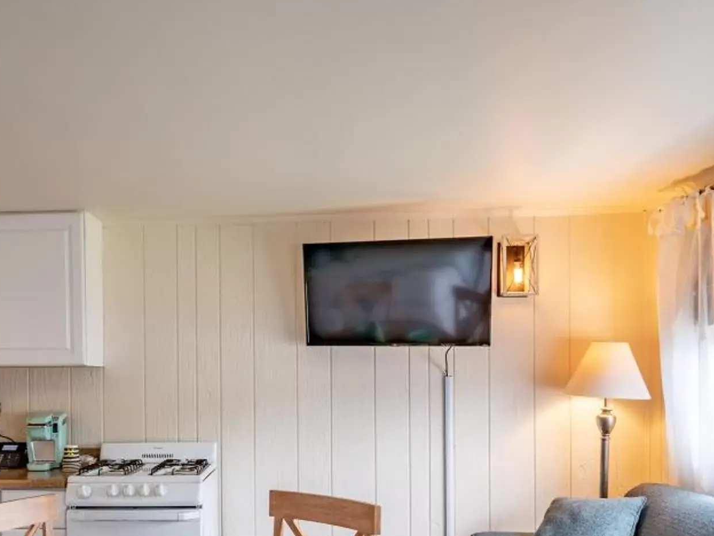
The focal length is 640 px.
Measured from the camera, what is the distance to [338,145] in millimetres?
2597

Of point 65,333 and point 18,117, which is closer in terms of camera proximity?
point 18,117

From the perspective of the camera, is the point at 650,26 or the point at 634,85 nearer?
the point at 650,26

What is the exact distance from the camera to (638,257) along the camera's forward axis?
12.3ft

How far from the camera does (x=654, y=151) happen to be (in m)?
2.93

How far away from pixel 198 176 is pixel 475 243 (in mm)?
1481

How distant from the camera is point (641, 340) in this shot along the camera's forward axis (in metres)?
3.70

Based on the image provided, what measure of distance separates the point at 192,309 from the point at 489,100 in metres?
1.95

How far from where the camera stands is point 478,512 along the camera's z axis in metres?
3.45

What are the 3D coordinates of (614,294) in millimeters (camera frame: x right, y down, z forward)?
(1320, 194, 3720)

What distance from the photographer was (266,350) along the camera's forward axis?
349 centimetres

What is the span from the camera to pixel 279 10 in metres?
1.64

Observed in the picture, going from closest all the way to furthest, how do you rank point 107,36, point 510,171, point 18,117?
point 107,36, point 18,117, point 510,171

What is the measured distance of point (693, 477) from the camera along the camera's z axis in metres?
3.08

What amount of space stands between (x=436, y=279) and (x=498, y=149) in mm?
892

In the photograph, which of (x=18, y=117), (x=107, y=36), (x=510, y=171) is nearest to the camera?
(x=107, y=36)

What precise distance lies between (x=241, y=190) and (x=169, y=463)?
143 cm

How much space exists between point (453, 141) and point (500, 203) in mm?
996

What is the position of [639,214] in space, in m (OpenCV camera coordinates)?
(1.44, -0.22, 3.81)

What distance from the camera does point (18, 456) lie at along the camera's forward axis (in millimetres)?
3123

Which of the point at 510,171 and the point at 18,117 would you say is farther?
the point at 510,171

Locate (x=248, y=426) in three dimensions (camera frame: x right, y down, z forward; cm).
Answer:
(-63, 89, 341)

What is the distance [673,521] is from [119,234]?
303 cm
